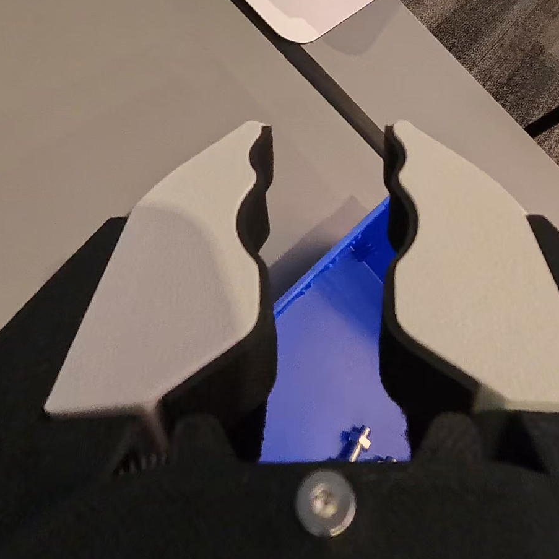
the small bolt located at x=356, y=441 depth value - 35.9 cm
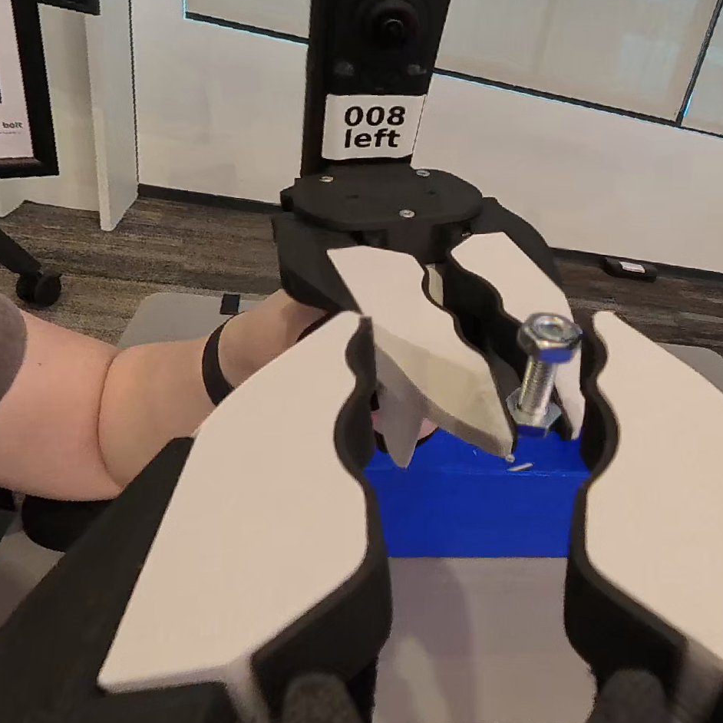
the surface at x=152, y=270 depth value - 240.2 cm
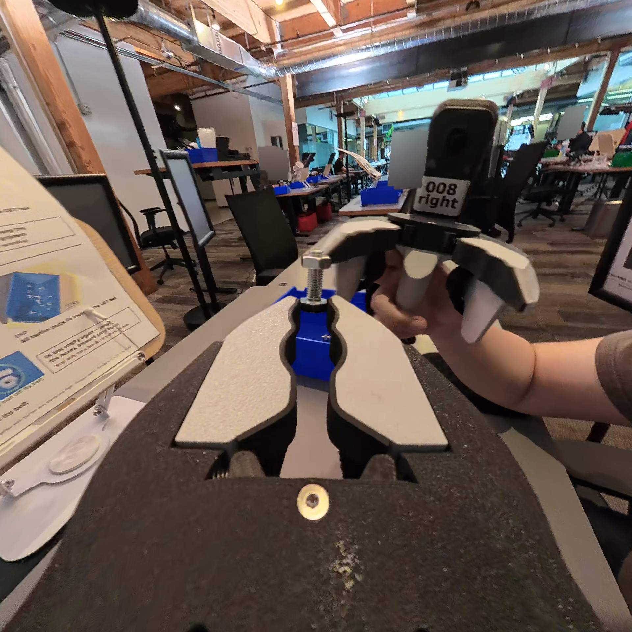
the blue bin located at x=313, y=355 depth value - 48.3 cm
